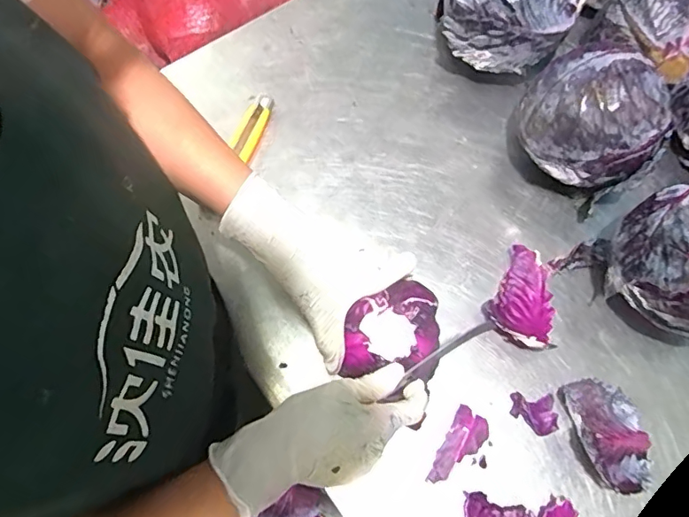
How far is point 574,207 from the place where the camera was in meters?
0.57

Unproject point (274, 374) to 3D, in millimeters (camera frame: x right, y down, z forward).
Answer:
(-68, 114, 496)

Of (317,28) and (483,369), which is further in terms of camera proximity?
(317,28)

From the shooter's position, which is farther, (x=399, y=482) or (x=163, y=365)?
(x=399, y=482)

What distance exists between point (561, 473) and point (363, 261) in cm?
27.8

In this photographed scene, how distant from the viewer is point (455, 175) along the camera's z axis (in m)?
0.58

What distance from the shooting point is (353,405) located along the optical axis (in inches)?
14.25

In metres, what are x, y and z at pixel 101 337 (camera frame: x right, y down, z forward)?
(-0.125, 0.041, 0.260)

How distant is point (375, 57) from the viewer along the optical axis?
64.4 cm

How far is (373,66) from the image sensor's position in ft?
2.10

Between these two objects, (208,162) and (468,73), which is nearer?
(208,162)

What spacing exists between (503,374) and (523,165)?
249mm

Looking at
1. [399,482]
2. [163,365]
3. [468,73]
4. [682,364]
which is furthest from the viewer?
[468,73]

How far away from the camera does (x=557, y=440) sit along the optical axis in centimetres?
47.7

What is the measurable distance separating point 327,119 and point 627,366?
1.389 feet

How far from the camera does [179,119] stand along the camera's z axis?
0.37 metres

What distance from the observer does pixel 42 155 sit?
235mm

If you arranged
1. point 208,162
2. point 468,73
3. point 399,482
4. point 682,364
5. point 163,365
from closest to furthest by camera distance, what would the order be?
point 163,365 < point 208,162 < point 399,482 < point 682,364 < point 468,73

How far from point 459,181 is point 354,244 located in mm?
233

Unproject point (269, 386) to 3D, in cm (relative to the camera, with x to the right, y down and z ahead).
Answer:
(-7.3, 12.5, 49.3)

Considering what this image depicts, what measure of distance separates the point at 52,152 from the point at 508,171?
1.589 ft

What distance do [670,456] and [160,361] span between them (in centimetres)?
46.6

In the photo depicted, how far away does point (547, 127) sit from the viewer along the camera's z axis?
19.76 inches
